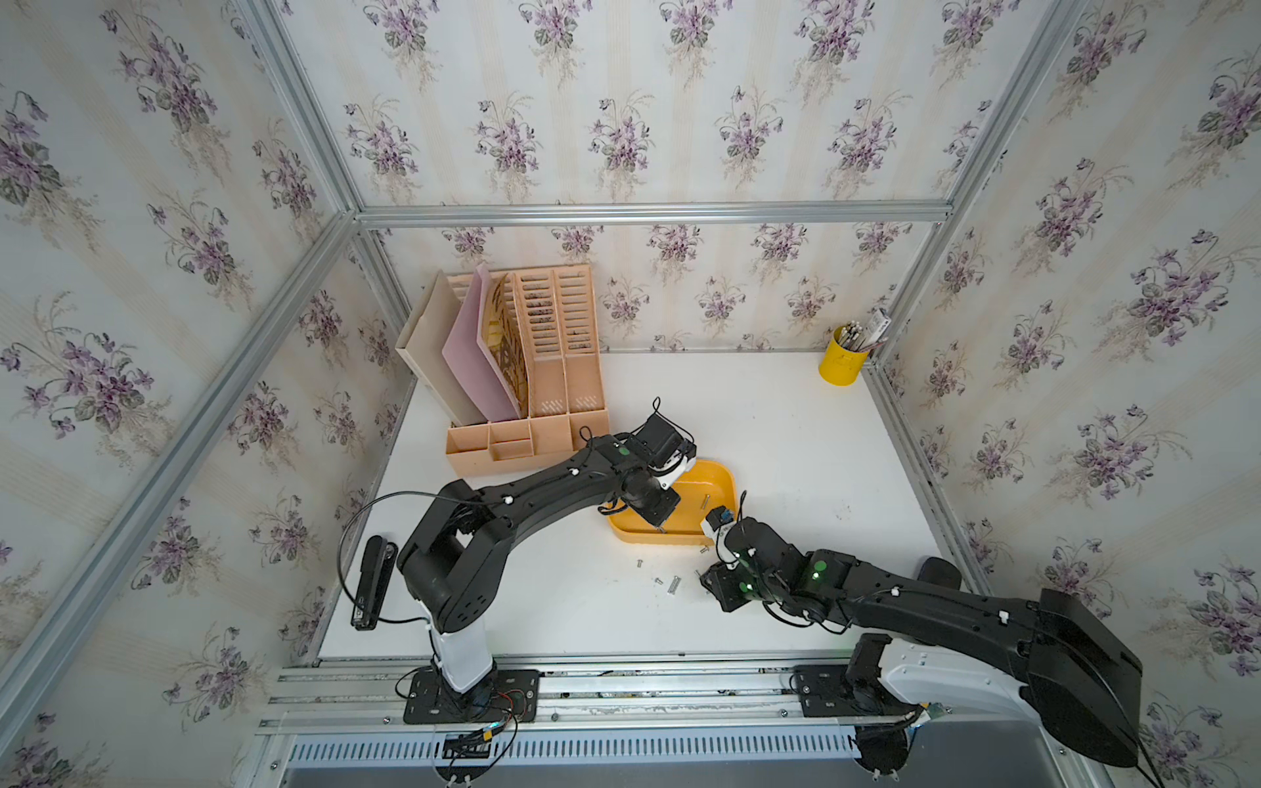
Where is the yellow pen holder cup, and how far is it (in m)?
(840, 364), 1.115 m
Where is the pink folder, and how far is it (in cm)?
(479, 381), 95.1 cm
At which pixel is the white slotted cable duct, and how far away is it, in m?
(299, 756), 0.701 m
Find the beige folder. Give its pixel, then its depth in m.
(424, 340), 0.848 m
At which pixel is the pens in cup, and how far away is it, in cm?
(865, 339), 109.2 cm
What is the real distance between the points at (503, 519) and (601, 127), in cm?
73.5
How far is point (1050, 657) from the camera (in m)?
0.418
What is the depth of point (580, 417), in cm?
99.0
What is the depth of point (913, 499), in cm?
97.3
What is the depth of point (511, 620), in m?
0.897
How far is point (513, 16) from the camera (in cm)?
74.5
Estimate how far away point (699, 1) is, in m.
0.743
